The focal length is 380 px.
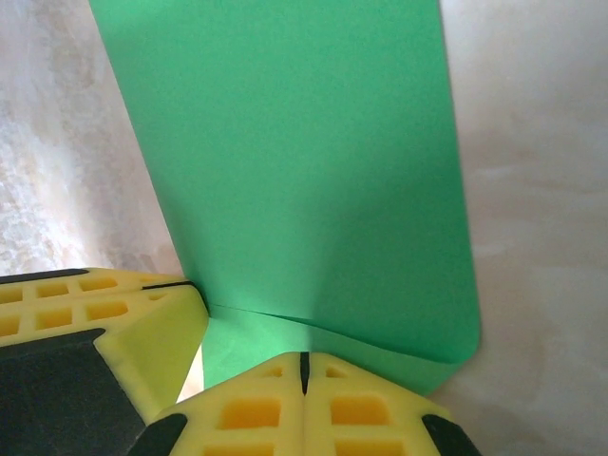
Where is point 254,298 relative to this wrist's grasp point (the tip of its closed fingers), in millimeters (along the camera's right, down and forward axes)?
(-15, -16, 14)

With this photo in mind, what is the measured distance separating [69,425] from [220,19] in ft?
0.325

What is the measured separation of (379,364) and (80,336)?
69 millimetres

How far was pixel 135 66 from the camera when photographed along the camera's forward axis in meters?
0.112

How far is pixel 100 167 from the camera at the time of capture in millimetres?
149

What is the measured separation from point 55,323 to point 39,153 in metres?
0.138

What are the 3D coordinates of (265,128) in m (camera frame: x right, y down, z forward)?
(-0.009, -0.023, 0.085)

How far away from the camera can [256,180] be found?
0.092 meters

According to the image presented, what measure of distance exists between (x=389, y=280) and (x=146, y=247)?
10.3 centimetres

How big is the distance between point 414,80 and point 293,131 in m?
0.028

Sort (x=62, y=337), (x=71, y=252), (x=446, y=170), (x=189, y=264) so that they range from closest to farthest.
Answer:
(x=446, y=170)
(x=62, y=337)
(x=189, y=264)
(x=71, y=252)

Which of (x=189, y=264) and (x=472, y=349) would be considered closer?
(x=472, y=349)

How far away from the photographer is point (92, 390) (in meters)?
0.087

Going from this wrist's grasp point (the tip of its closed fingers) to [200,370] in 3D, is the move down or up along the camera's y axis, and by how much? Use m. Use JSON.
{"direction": "down", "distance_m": 0.019}

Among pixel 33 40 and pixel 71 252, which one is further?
pixel 71 252

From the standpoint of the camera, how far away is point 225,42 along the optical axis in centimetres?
8.5

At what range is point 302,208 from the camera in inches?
3.35

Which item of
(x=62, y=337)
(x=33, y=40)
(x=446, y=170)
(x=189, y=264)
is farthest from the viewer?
(x=33, y=40)

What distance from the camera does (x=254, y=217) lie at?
97 millimetres

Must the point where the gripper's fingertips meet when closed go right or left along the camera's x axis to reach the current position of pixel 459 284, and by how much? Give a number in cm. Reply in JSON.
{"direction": "right", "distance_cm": 2.7}

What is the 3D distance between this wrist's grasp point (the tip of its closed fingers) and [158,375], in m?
0.041

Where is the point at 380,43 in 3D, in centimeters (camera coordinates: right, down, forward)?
(1.3, -3.2, 6.2)

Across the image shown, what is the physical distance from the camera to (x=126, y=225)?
0.490ft

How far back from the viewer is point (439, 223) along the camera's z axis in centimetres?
6.5

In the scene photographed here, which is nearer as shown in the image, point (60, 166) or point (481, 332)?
point (481, 332)

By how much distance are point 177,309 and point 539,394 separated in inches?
3.58

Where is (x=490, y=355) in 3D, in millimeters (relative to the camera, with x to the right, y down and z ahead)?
(33, 22, 66)
